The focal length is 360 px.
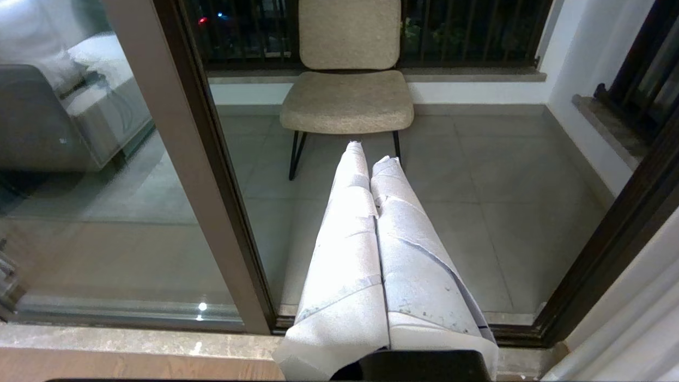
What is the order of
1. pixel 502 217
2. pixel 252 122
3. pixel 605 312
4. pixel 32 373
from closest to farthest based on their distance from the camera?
1. pixel 605 312
2. pixel 32 373
3. pixel 502 217
4. pixel 252 122

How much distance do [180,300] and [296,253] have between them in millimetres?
506

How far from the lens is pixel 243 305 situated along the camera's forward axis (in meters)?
1.055

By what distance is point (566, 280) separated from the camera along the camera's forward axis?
92.5 cm

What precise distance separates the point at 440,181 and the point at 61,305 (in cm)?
163.6

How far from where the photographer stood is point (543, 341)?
1.065 metres

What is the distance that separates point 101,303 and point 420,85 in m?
1.908

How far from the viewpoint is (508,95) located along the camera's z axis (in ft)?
6.844

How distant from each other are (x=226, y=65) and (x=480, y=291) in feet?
6.249

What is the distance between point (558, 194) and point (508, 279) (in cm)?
57.2

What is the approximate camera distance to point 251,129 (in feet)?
7.042

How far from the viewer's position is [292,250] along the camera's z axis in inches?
59.63

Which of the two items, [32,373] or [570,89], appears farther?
[570,89]

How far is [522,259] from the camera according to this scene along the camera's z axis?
1.389 m

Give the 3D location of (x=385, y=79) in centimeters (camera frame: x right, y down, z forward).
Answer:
(23.3, -55.9, 178.3)

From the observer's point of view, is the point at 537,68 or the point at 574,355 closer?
the point at 574,355

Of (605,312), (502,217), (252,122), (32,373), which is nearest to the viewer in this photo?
(605,312)

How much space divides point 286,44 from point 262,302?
5.204ft

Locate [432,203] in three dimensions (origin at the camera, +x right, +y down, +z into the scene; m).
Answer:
(0.439, 0.063, 1.637)

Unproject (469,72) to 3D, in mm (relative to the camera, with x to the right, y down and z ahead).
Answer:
(754, -679, 2034)

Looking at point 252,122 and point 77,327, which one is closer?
point 77,327

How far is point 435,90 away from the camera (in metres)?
2.131

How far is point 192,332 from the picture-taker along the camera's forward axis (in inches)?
46.76
